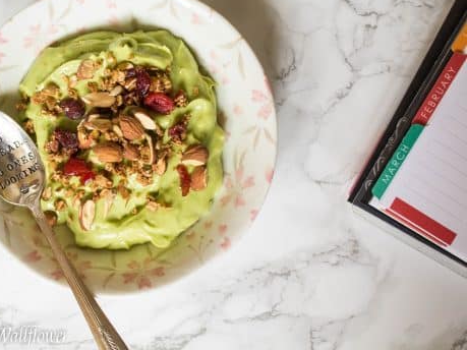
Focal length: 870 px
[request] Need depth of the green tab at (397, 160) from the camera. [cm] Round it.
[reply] 49
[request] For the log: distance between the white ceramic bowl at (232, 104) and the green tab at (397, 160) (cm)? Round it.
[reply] 10
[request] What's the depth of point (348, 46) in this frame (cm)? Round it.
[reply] 51
